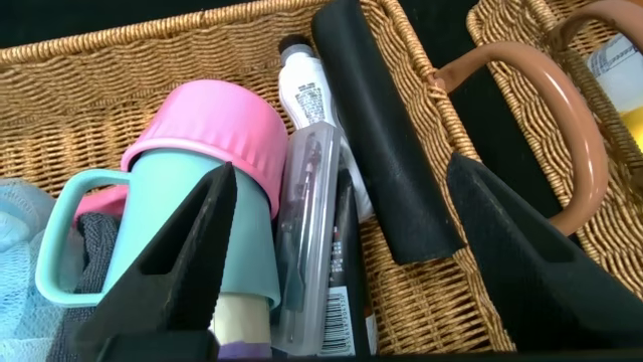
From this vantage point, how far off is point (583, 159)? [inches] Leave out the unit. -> 5.2
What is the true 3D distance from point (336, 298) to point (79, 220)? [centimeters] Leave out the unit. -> 13.1
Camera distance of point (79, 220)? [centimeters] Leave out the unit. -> 15.5
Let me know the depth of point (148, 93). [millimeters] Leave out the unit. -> 252
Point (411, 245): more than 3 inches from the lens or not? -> yes
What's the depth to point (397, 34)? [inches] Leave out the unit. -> 8.8
